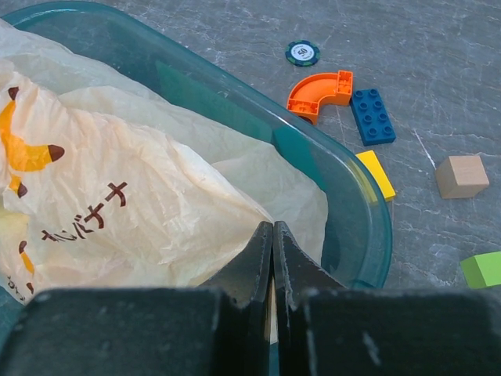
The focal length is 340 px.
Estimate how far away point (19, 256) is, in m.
0.204
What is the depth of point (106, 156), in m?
0.131
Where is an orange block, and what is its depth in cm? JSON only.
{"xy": [322, 89], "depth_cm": 35.6}
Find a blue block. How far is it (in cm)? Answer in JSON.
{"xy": [369, 110], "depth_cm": 35.0}
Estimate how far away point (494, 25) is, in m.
0.428
